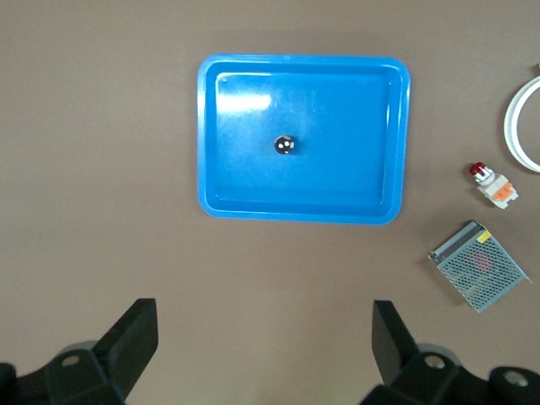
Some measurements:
The span of the blue tray from edge to edge is 33 centimetres.
